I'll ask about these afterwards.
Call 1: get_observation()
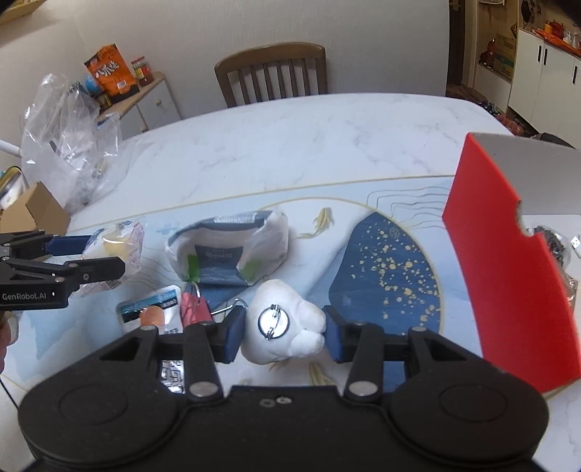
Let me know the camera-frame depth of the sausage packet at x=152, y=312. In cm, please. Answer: 23.5 centimeters
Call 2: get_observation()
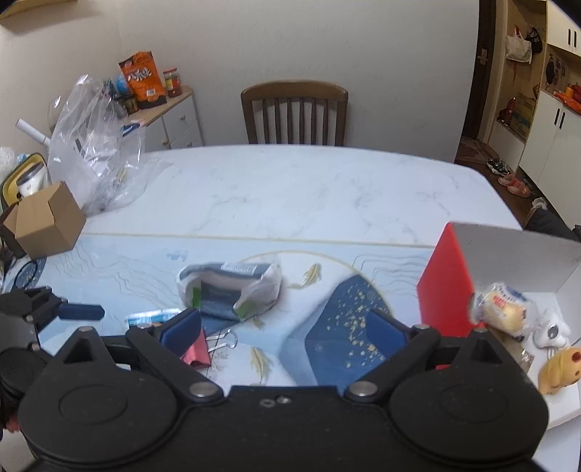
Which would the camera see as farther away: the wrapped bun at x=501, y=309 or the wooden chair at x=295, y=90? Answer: the wooden chair
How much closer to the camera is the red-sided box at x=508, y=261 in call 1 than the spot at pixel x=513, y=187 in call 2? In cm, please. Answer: 155.0 centimeters
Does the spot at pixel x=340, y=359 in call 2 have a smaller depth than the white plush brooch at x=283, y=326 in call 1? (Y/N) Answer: N
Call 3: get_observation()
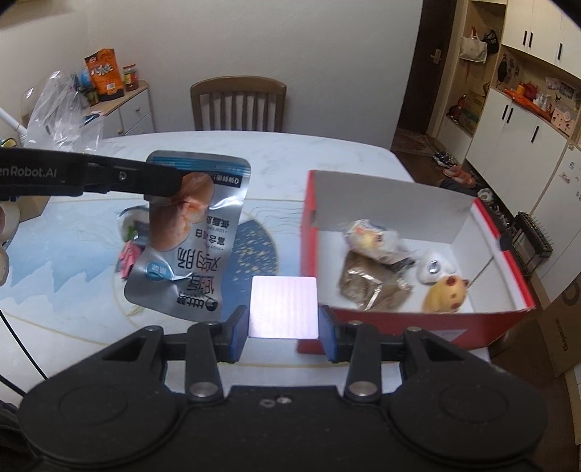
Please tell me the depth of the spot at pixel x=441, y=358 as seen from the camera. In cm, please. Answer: 7.2 centimeters
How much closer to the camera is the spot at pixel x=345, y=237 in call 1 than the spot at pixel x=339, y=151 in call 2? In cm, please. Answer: 29.1 centimeters
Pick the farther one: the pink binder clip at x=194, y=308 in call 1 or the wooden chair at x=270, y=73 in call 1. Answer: the wooden chair
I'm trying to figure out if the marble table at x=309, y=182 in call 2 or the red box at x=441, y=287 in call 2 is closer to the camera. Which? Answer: the red box
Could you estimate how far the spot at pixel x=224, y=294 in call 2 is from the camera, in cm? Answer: 28.3 centimeters
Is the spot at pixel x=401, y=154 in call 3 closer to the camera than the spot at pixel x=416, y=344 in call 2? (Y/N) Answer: N
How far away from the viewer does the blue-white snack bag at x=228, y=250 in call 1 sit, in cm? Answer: 23.3 centimeters
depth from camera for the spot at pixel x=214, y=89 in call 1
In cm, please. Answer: 103.5 centimeters
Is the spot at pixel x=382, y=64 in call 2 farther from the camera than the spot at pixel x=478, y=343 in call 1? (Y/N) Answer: Y
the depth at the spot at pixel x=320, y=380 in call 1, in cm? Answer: 19.0 centimeters
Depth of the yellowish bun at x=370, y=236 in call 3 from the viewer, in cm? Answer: 32.3 centimeters
